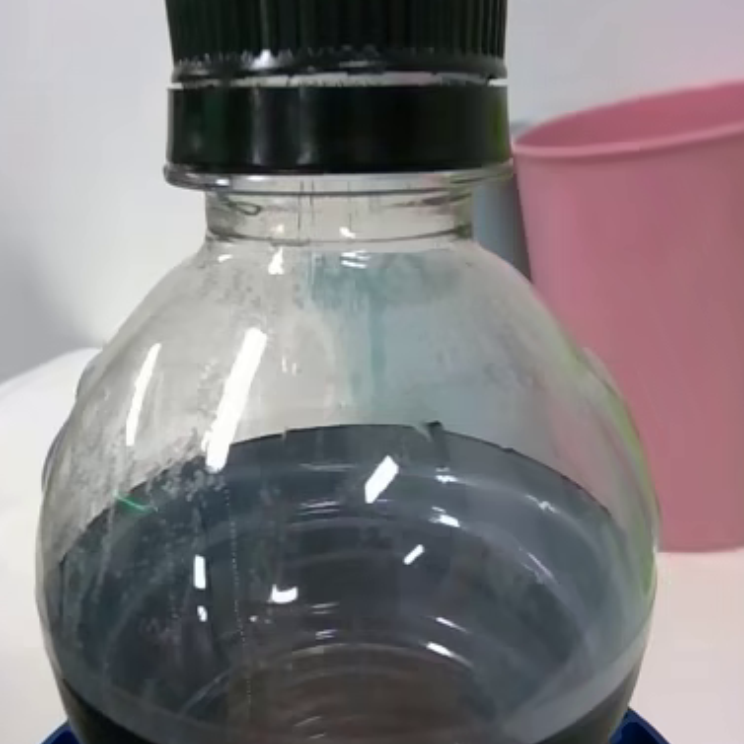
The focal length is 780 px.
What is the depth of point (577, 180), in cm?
36.8
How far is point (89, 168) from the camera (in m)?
0.913
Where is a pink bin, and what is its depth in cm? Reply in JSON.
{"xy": [681, 328], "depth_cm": 37.8}
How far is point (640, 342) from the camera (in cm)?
39.0
